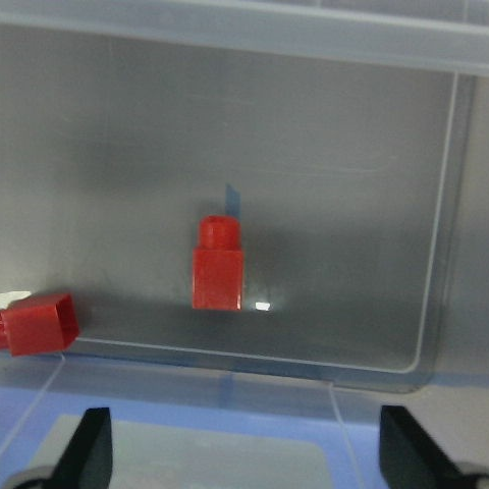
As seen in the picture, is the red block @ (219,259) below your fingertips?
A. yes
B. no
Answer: B
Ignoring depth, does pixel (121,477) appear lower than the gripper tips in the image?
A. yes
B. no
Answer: A
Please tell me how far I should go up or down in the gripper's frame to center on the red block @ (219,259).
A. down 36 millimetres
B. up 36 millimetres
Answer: B
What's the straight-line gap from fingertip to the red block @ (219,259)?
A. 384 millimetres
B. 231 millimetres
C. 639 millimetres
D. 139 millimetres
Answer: D
